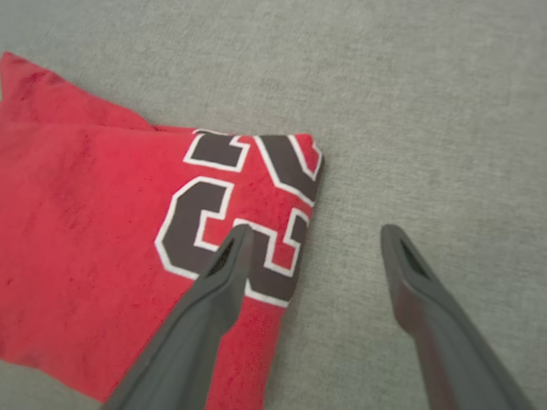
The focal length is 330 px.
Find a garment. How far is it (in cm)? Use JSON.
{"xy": [75, 204], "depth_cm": 15.1}
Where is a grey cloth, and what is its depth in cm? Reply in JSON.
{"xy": [514, 106], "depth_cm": 17.4}
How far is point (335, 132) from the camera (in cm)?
18.3
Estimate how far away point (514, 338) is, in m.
0.148
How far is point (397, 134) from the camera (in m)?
0.178
